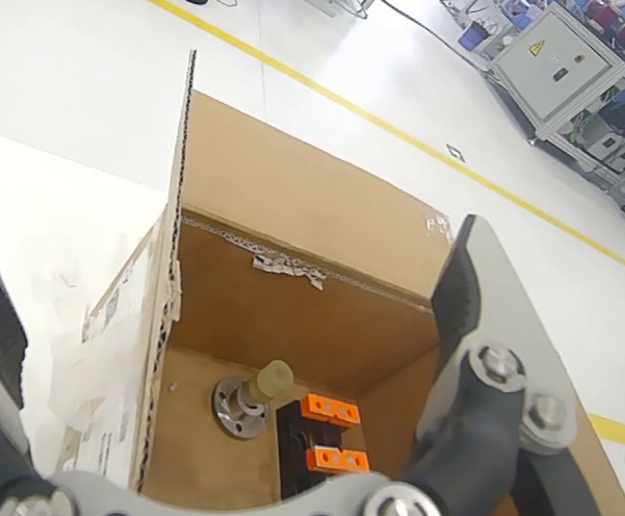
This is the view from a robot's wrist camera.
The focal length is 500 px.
Q: what's the gap in depth from the surface at (401, 365) to the surface at (541, 36)
A: 13.5 ft
Q: How far from the camera would you say the surface at (406, 232) is?
A: 1.6 ft
Q: what is distance of the surface at (219, 48) to the camera
A: 7.2 ft
Q: Length of the straight line joining the surface at (541, 36) and the surface at (406, 232)?
A: 16.5 ft
